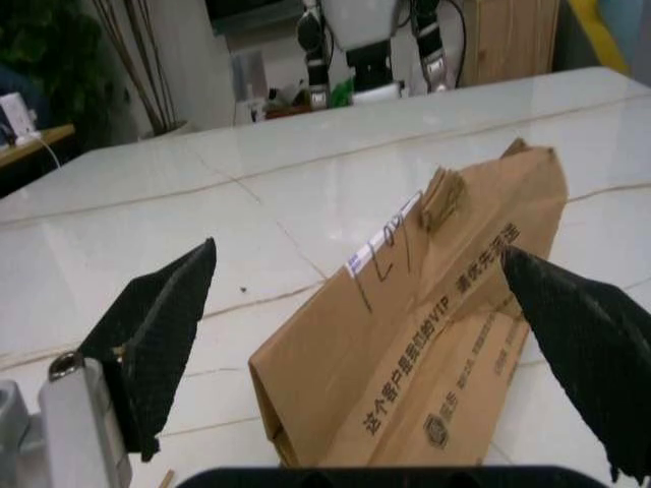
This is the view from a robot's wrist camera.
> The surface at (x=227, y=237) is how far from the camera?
0.413 m
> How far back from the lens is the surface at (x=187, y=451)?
0.213 m
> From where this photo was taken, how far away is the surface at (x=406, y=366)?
0.189 m
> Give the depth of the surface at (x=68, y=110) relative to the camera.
2.265 m
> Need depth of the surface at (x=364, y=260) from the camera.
0.190 m
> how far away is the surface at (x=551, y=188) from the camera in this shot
0.201 m
